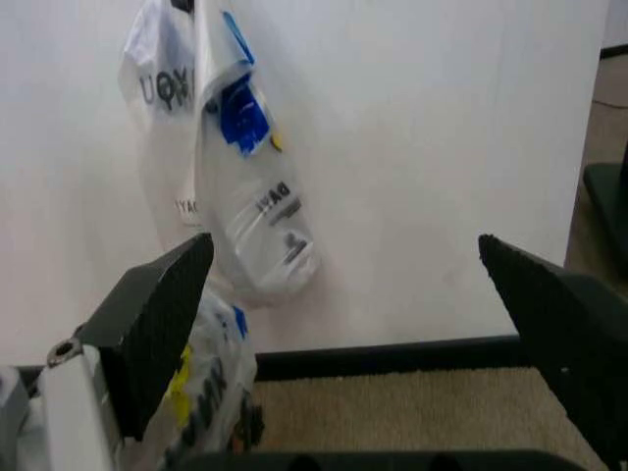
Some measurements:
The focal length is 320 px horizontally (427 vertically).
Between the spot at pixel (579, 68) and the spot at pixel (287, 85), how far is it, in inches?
about 15.3 in
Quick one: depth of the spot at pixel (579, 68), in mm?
about 411 mm
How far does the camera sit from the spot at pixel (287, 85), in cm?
about 46.0 cm
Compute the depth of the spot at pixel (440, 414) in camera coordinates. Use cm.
about 53.9 cm
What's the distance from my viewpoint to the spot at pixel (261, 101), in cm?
about 43.5 cm
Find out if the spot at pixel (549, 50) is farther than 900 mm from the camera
no
